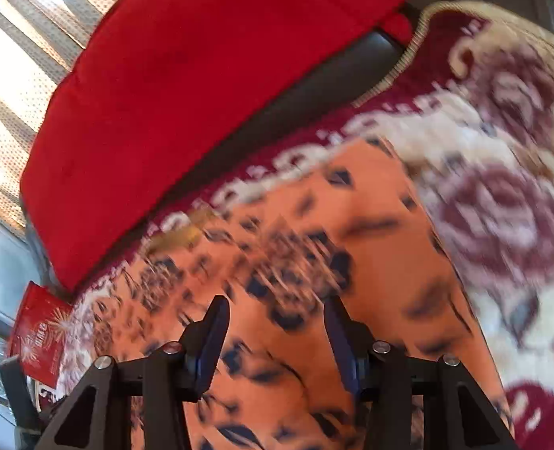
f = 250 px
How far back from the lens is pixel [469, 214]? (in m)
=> ~0.137 m.
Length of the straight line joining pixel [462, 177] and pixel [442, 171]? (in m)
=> ~0.020 m.
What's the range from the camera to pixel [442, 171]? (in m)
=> ~0.169 m.
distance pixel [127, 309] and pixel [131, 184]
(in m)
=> ~0.288 m.
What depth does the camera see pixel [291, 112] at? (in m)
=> ~0.338 m.
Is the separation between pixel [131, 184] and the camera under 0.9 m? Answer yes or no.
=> Yes.
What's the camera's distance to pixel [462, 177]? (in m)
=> ~0.155 m.
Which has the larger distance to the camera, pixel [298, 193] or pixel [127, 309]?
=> Pixel [127, 309].
